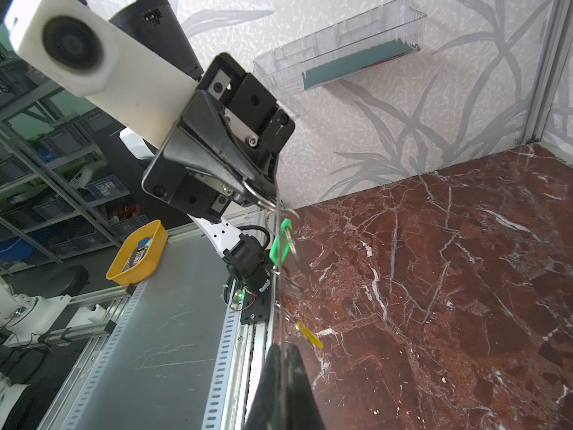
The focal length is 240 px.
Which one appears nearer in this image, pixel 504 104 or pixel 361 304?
pixel 361 304

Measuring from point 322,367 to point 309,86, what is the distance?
537 mm

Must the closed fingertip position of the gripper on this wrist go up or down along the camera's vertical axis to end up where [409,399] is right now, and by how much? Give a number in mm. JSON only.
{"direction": "down", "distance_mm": 213}

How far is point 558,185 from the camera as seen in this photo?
0.538 m

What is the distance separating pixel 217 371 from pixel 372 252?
42.2cm

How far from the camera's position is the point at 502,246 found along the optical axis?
1.595 ft

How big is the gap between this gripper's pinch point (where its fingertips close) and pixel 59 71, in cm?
15.3

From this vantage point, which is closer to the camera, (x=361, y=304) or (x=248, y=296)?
(x=361, y=304)

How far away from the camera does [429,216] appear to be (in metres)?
0.596

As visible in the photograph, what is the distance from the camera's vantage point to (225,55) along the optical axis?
15.8cm

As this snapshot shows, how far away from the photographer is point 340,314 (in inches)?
19.79

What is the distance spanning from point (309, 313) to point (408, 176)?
0.535 m

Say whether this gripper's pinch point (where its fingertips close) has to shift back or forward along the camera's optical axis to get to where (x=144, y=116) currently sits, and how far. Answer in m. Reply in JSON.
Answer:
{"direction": "forward", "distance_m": 0.058}

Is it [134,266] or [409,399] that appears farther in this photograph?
[134,266]

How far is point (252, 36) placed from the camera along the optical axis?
0.578 m

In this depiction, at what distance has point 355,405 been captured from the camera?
38.9 centimetres

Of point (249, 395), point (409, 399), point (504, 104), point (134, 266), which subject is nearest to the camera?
point (409, 399)

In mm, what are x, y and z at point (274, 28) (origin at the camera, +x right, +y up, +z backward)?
(-30, 409, -568)

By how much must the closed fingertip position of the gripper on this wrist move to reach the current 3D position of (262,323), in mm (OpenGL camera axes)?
(-52, -180, -452)

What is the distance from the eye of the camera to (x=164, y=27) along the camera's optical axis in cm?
18.9

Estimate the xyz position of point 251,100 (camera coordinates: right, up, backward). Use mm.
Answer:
(-25, 76, -173)

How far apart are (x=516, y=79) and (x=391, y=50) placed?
1.207 ft

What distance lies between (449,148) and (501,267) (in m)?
0.393

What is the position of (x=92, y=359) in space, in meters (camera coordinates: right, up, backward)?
(-0.529, -0.370, -0.643)

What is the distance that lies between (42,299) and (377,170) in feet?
3.920

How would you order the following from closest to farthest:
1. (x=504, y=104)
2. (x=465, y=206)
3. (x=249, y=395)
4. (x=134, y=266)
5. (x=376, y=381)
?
(x=376, y=381)
(x=249, y=395)
(x=465, y=206)
(x=504, y=104)
(x=134, y=266)

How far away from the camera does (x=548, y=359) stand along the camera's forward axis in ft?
1.160
